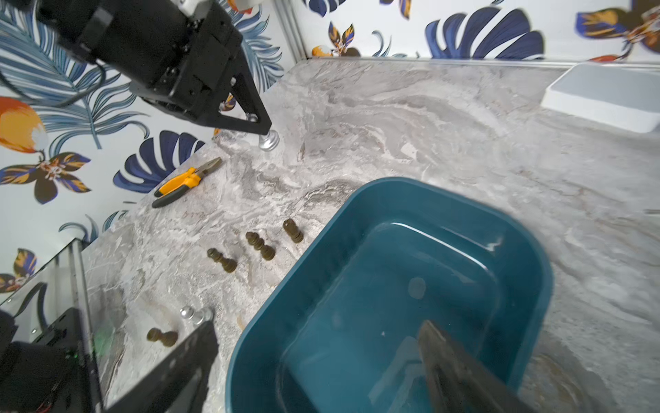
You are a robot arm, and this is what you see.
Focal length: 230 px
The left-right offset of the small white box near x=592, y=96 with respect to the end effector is thirty-two centimetres right.
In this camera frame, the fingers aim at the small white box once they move up.
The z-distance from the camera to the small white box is twenty-eight centimetres.
